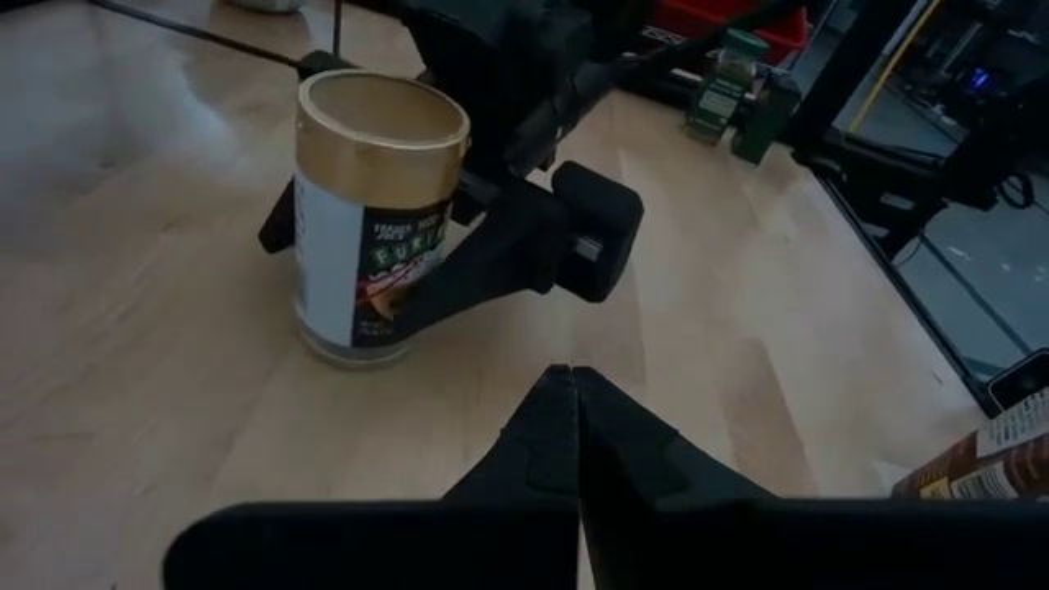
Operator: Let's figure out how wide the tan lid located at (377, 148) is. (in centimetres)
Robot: 5.6
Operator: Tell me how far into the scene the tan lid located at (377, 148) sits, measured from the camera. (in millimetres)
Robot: 172
